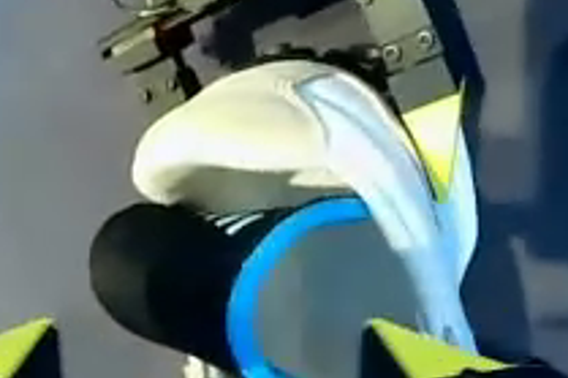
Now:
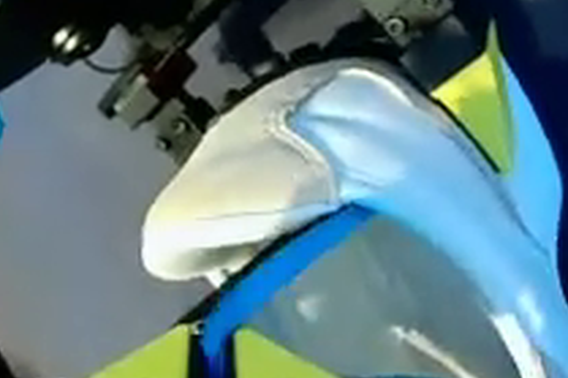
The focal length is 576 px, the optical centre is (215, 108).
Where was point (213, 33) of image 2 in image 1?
[211, 23]
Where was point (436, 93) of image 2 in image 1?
[406, 117]
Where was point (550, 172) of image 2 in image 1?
[472, 219]
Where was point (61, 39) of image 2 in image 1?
out of view
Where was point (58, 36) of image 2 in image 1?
out of view
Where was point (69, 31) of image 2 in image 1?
out of view
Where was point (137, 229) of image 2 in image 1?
[61, 186]
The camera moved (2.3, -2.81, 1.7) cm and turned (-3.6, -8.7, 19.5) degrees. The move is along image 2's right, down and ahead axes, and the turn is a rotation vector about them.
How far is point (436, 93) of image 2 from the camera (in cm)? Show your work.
Same point in image 1: (406, 117)
Lens distortion: too large to triangulate
Depth by eye ≈ 14.3 cm
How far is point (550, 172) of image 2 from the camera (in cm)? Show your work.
Same point in image 1: (472, 219)
Lens distortion: too large to triangulate
Depth by eye ≈ 16.7 cm
